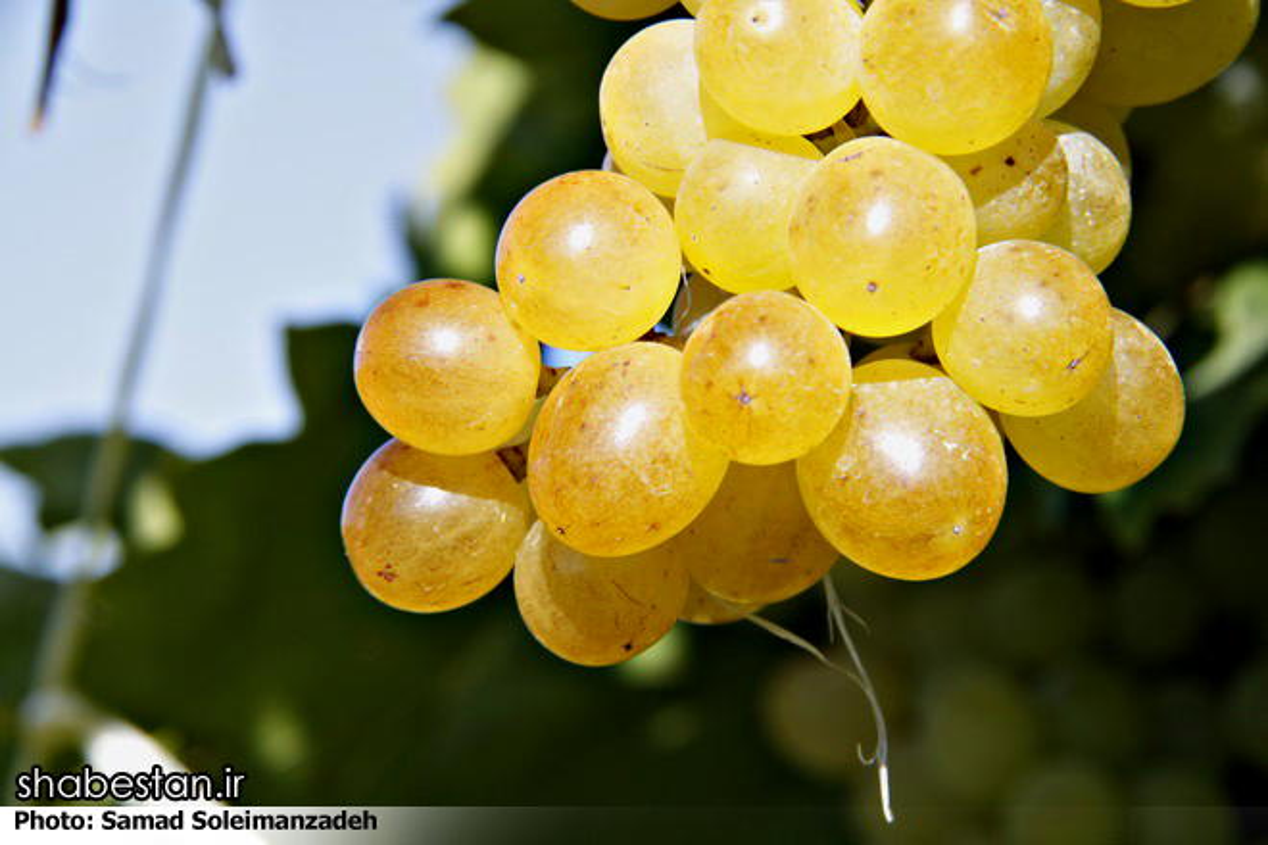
depth reading for the yellow grape @ column 907, row 475 (cm) ... 18.4
depth reading for the grape stem @ column 852, row 675 (cm) ... 20.7
depth reading for the spot at pixel column 942, row 87 (cm) ... 18.4
